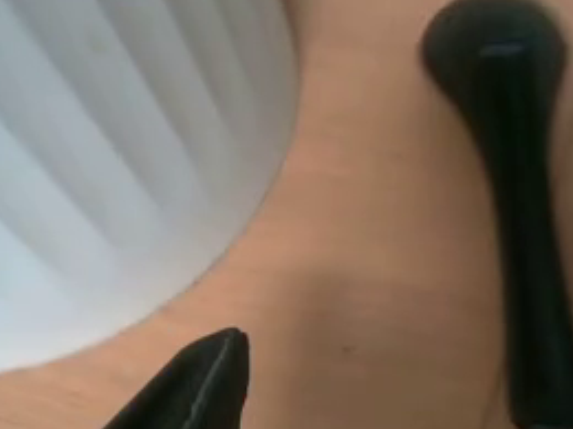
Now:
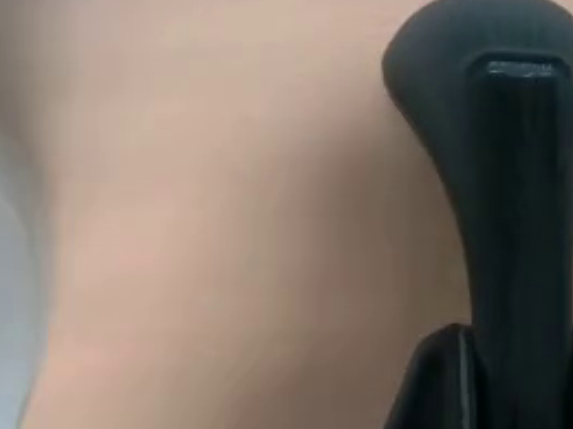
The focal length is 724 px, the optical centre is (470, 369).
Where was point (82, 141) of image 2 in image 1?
[327, 6]
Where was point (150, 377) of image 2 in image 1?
[344, 190]
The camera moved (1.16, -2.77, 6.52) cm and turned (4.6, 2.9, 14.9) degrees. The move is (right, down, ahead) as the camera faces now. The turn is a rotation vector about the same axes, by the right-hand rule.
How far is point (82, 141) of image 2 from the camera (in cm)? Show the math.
Same point in image 1: (327, 6)
Lens distortion: too large to triangulate
Estimated depth: about 18.8 cm
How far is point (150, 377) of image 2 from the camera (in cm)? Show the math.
Same point in image 1: (344, 190)
Lens distortion: small
With the camera's turn undone = (344, 190) rotated by (-4.6, -2.9, -14.9) degrees = (274, 291)
Disparity in x = 274 - 150 = 124 px
Pixels from centre = 274 - 470 = -196 px
Depth = (focal length * move right - pixels from centre * move ahead) / disparity = (724 * 1.16 - (-196) * 6.52) / 124 = (839.84 - (-1277.92)) / 124 = 2117.76 / 124 = 17.1 cm
